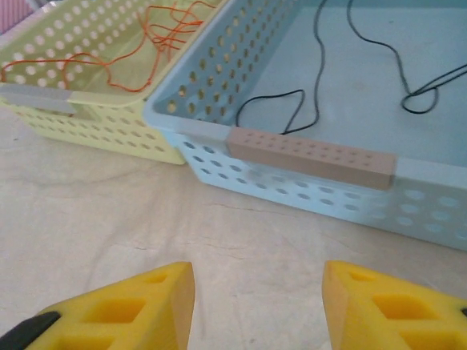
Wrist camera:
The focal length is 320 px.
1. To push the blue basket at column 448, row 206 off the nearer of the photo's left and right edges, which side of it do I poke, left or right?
left
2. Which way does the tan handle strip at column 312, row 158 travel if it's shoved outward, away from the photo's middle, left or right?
right
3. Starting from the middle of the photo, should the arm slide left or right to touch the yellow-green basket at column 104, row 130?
left
